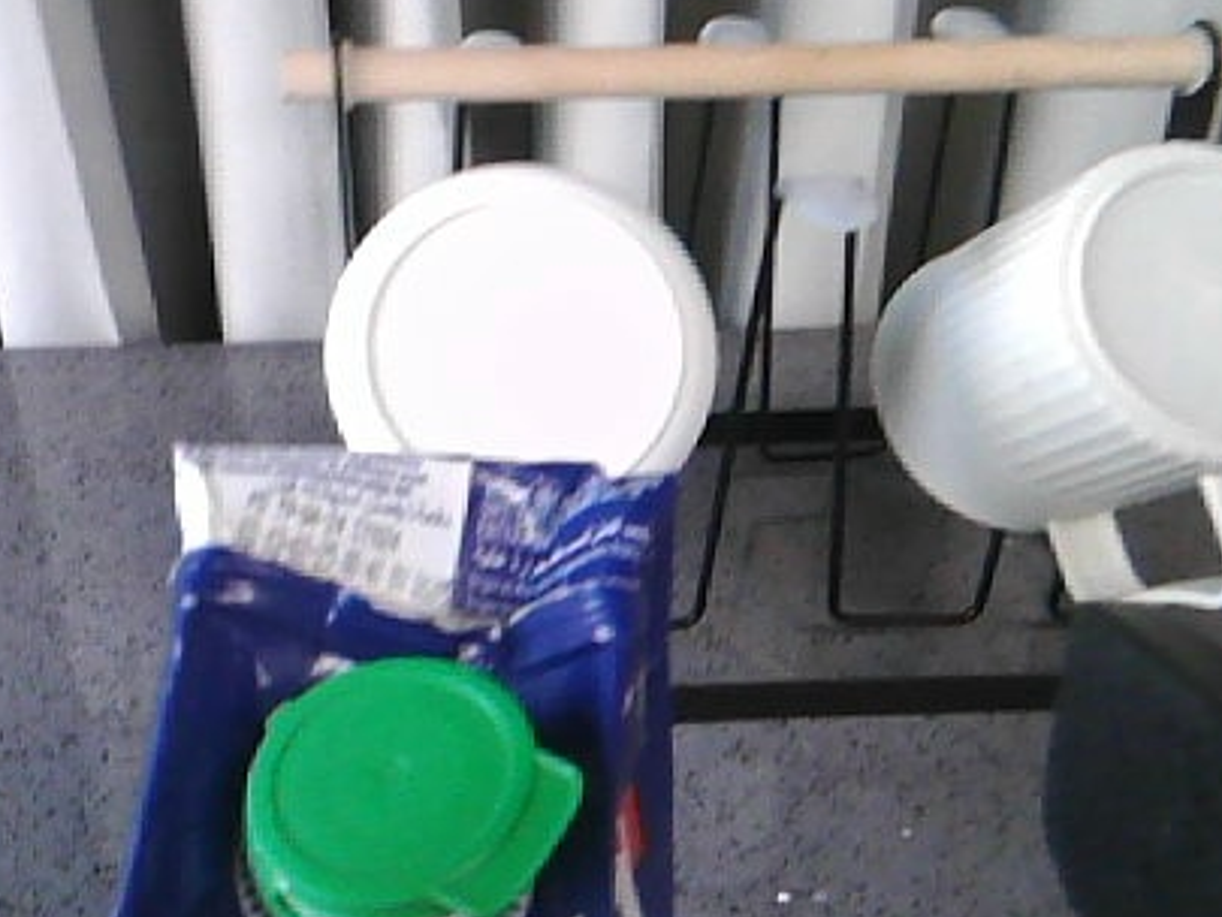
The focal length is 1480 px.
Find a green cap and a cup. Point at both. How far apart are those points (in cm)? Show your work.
Green cap: pixel (411, 809), depth ≈ 14.9 cm
Cup: pixel (1151, 336), depth ≈ 32.2 cm
Difference across the image ≈ 15.2 cm
Depth difference = 32.2 - 14.9 = 17.3 cm
Distance = sqrt(difference across the image^2 + depth difference^2) = sqrt(15.2^2 + 17.3^2) = 23.0 cm
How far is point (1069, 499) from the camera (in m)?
0.365
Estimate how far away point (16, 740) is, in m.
0.404
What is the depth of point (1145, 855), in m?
0.087
